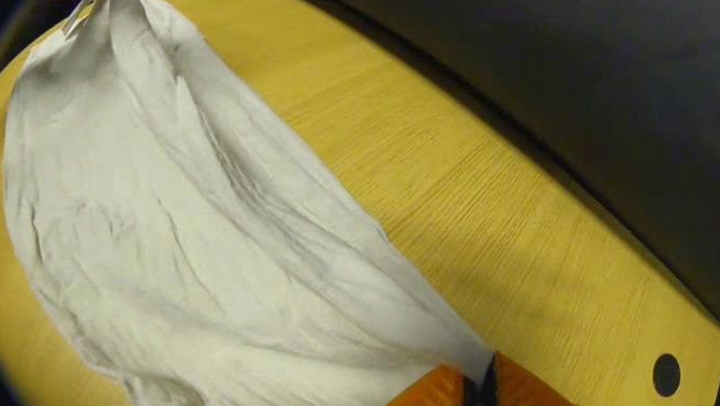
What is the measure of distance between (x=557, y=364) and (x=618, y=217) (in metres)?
0.188

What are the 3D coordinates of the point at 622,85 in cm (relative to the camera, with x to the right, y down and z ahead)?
(17.7, -10.1, 17.7)

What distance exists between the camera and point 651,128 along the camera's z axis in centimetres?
17.8

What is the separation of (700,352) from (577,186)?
273 millimetres

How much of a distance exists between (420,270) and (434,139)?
136 mm

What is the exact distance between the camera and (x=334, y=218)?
8.70 inches

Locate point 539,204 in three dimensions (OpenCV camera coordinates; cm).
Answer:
(15.7, 0.1, 27.2)

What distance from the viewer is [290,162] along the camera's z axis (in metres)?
0.241

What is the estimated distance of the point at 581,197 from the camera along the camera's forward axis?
28.7 cm

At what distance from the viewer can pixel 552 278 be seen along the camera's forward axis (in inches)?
9.18

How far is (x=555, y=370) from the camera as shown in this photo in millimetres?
191

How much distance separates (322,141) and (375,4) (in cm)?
18.7

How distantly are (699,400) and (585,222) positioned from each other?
0.917 feet

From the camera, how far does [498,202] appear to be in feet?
0.869

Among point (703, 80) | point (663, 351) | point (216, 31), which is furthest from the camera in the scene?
point (216, 31)

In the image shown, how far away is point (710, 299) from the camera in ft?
0.713

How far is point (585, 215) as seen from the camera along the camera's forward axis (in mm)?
275

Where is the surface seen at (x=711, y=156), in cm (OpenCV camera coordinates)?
(24.5, -4.4, 14.6)

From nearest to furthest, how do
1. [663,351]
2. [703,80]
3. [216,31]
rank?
[703,80]
[663,351]
[216,31]

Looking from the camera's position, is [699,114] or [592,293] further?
[592,293]

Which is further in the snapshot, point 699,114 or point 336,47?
point 336,47

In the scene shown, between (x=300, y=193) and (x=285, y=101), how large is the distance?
0.105m
